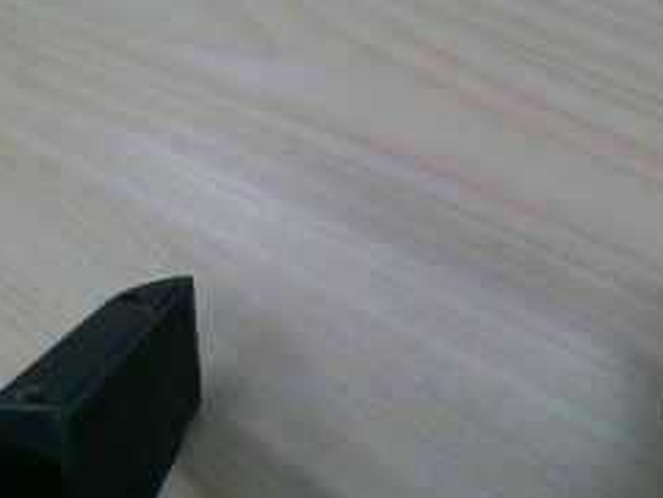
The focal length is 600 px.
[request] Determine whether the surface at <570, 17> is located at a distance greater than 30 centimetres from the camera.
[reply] no
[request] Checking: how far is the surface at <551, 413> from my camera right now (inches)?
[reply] 3.8 inches
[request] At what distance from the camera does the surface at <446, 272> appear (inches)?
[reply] 4.4 inches
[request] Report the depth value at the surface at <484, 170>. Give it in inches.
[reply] 4.9 inches
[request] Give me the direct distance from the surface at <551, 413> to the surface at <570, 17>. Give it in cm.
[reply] 9.9 centimetres
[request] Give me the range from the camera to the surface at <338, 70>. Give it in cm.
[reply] 14.1 centimetres
